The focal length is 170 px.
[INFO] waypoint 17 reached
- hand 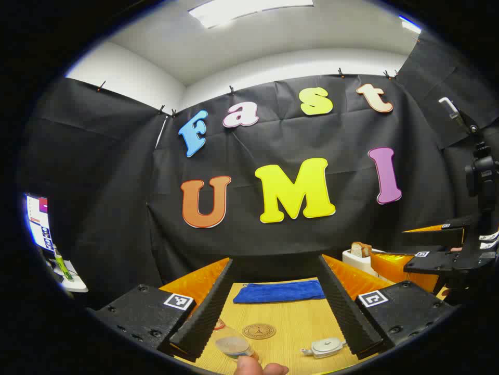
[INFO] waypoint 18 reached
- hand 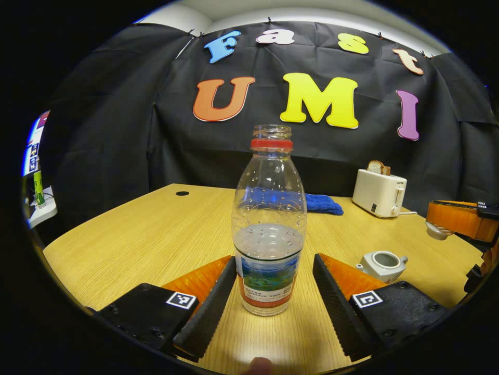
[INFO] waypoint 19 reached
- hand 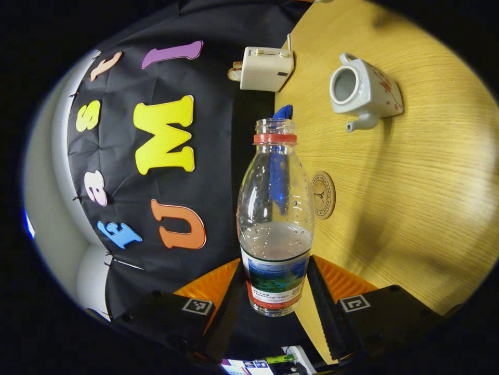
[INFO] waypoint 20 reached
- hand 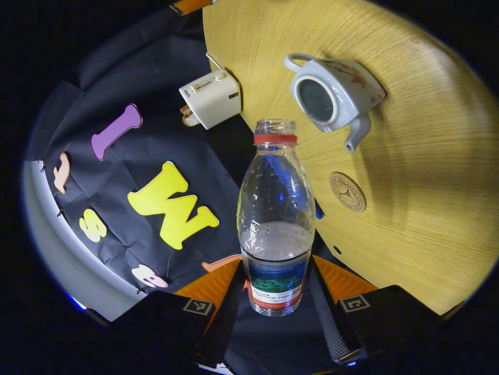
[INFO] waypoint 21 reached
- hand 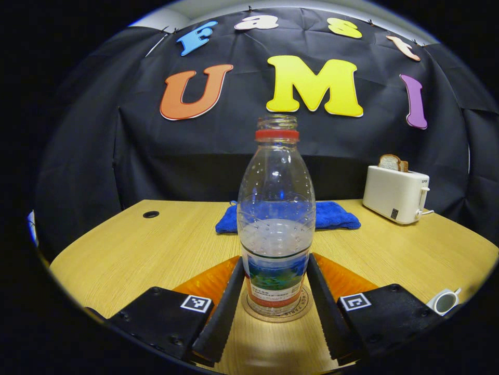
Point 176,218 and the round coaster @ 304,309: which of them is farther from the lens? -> point 176,218
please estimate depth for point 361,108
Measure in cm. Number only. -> 42.2
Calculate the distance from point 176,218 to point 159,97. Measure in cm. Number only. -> 54.2
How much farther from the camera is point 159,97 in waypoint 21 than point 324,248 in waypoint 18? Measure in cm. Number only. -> 24.0
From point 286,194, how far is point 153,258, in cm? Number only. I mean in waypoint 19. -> 108.3
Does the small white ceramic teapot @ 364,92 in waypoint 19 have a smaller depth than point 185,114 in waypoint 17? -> yes
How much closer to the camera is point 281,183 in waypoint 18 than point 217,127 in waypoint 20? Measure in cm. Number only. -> 51.6
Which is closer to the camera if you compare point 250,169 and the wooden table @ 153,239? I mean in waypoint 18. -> point 250,169
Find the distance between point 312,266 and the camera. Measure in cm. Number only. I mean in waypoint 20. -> 11.3
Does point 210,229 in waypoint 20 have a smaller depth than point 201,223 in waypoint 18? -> no
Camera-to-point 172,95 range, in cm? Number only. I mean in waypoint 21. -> 50.5
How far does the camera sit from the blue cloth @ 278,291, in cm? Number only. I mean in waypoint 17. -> 53.8
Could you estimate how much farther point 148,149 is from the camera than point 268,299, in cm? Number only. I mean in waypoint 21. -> 43.8
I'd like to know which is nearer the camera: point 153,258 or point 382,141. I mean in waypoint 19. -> point 382,141
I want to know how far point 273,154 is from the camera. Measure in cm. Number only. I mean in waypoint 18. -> 10.7
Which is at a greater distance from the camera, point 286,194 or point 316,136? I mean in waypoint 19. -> point 316,136
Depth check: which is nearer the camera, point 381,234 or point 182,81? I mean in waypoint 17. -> point 381,234
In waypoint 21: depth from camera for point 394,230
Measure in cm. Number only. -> 27.7
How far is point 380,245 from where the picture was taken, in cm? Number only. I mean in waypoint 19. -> 14.6
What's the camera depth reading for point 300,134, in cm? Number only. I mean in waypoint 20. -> 31.9
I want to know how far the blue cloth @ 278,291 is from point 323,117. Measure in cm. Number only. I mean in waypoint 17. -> 100.9
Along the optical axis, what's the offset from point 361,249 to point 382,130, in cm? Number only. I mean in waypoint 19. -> -4.2
